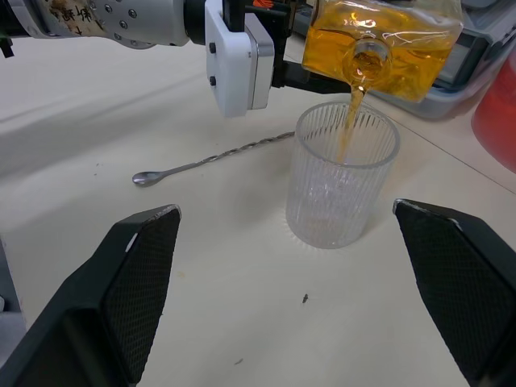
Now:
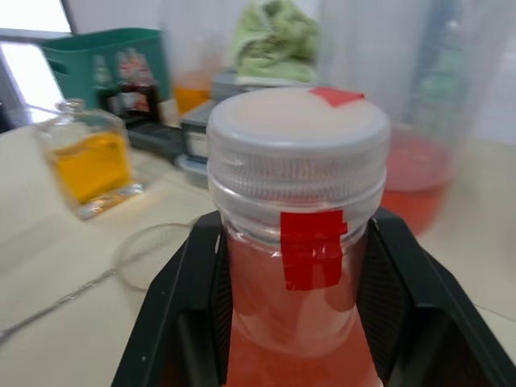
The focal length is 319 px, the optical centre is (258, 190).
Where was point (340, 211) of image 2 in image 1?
moved
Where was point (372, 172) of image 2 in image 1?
moved
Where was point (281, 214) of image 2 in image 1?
out of view
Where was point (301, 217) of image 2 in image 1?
moved
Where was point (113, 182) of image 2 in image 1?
hidden
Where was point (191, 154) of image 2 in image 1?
hidden
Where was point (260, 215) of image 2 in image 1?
out of view
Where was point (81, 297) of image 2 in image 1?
[223, 161]
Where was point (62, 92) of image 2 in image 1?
out of view
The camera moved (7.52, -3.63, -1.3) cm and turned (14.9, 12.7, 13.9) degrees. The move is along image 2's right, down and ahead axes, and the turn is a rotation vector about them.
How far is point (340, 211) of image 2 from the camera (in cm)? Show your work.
In image 1: it moved, so can't triangulate
Depth by eye ≈ 6.2 cm
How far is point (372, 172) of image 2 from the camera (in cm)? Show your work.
In image 1: it moved, so can't triangulate
Depth by eye ≈ 6.2 cm
